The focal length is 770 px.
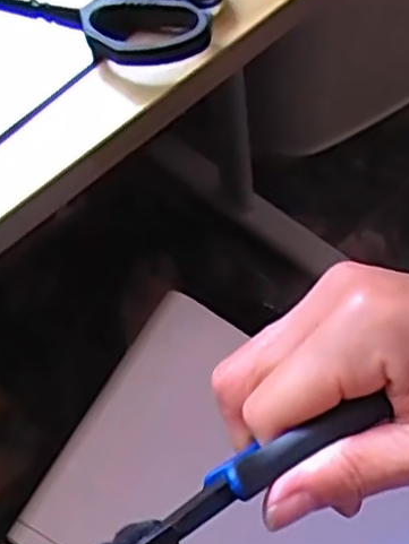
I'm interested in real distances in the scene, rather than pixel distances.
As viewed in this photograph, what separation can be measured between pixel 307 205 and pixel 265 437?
1.030 meters

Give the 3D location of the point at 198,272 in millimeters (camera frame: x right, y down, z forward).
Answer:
(-8, 1, 1177)

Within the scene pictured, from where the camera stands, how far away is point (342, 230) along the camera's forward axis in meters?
1.232

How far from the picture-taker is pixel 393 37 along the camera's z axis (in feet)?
4.141

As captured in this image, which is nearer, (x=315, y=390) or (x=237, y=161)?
(x=315, y=390)

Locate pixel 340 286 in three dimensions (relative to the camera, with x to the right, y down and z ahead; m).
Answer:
(0.044, 0.005, 0.245)

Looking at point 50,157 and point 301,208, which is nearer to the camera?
point 50,157

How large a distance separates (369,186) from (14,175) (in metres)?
1.040

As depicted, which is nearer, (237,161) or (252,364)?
(252,364)

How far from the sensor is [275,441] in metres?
0.233

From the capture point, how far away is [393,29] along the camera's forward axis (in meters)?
1.242

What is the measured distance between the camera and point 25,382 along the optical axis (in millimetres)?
1072

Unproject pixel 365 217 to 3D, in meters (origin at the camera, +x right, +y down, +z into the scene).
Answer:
(0.260, -0.087, 1.236)

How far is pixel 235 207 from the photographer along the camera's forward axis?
1.219 meters

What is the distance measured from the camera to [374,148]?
4.371 feet

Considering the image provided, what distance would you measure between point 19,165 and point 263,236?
0.914 metres

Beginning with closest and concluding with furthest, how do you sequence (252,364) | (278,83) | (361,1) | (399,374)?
1. (399,374)
2. (252,364)
3. (361,1)
4. (278,83)

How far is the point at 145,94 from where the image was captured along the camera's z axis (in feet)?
1.015

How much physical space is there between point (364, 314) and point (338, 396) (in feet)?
0.087

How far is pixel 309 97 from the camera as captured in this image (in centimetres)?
136.1

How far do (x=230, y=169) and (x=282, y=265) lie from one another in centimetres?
16.8

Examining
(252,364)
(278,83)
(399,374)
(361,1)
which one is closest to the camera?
(399,374)

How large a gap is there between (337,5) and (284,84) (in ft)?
0.561
